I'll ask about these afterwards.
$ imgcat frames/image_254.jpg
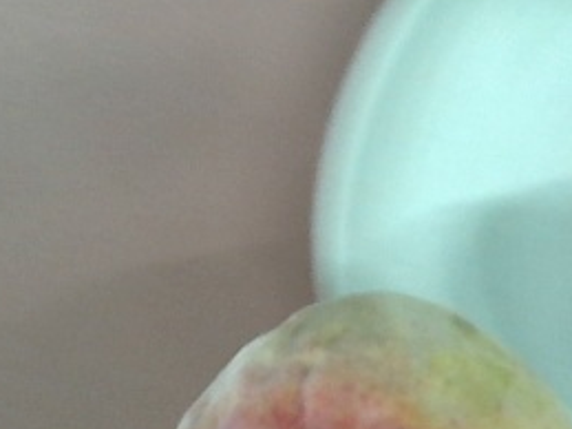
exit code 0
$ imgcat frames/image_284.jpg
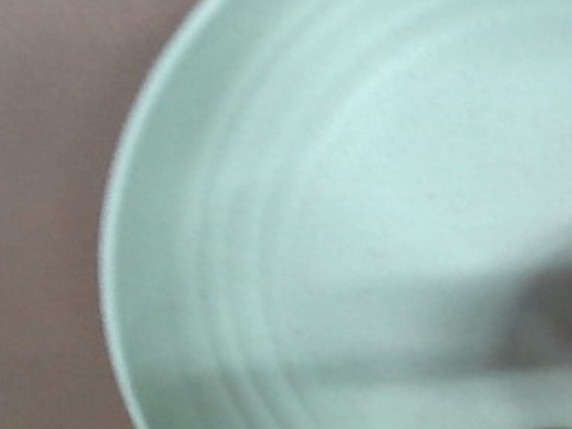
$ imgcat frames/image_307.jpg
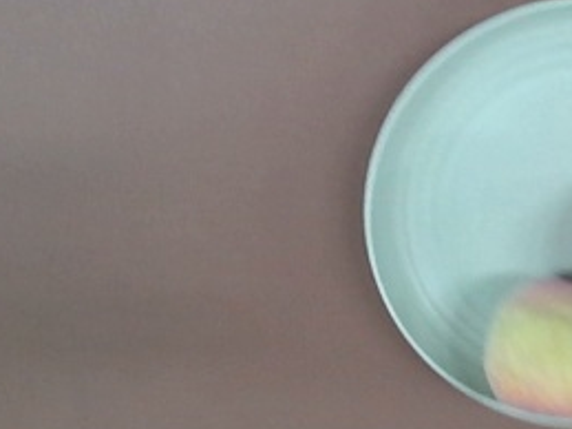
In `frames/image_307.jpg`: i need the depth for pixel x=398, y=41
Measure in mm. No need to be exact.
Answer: Seen from the camera, pixel x=398, y=41 lies at a depth of 443 mm.
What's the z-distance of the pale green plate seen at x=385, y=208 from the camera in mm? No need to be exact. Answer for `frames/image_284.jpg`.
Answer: The image puts the pale green plate seen at x=385, y=208 at a depth of 216 mm.
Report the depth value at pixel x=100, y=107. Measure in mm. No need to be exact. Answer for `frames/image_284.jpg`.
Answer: The camera sees pixel x=100, y=107 at a depth of 229 mm.
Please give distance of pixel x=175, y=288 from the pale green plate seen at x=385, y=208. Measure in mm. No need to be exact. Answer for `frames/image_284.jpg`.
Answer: The vector from pixel x=175, y=288 to the pale green plate seen at x=385, y=208 has a length of 57 mm.
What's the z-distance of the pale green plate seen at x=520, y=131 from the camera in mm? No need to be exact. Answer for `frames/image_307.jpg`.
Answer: The camera's distance to the pale green plate seen at x=520, y=131 comes out to 432 mm.
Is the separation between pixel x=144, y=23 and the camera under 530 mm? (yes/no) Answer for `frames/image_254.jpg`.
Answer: Yes
